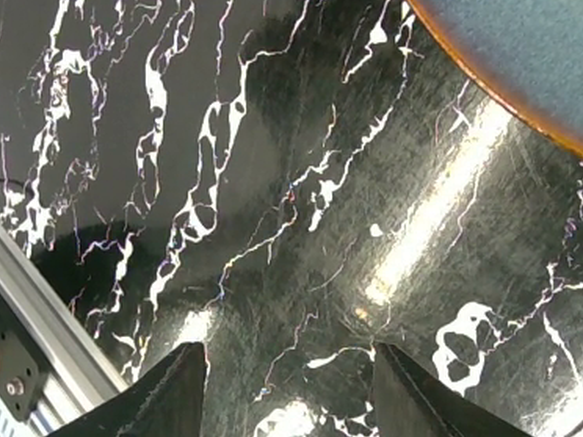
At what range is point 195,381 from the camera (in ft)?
0.431

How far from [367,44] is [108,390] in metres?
0.285

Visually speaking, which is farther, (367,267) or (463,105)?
(367,267)

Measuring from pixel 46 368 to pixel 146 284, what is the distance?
140 millimetres

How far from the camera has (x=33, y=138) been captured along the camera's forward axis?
0.430 m

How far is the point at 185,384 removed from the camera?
120mm

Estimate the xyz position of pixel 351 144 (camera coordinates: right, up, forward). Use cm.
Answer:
(2.7, 3.2, 27.7)

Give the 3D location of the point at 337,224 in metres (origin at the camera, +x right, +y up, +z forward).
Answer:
(0.021, -0.003, 0.285)

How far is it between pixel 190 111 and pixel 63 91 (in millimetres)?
118

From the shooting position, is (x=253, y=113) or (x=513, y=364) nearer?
(x=513, y=364)

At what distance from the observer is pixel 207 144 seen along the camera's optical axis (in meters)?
0.331

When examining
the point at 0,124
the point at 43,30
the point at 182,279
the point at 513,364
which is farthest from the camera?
the point at 0,124

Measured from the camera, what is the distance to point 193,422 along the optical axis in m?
0.129

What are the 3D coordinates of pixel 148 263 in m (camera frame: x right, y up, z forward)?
(-0.086, -0.028, 0.369)

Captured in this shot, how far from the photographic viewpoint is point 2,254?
1.559 ft

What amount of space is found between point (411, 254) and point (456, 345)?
43 mm

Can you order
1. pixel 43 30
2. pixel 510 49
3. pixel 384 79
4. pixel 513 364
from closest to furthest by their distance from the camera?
pixel 510 49 < pixel 513 364 < pixel 384 79 < pixel 43 30

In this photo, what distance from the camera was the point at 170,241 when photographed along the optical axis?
35.6 centimetres

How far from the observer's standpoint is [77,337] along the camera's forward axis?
1.397ft

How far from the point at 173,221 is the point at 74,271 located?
4.31 inches

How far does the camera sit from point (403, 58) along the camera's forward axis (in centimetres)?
25.9

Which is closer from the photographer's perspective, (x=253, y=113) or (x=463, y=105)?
(x=463, y=105)

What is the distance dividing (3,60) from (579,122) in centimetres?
42.8
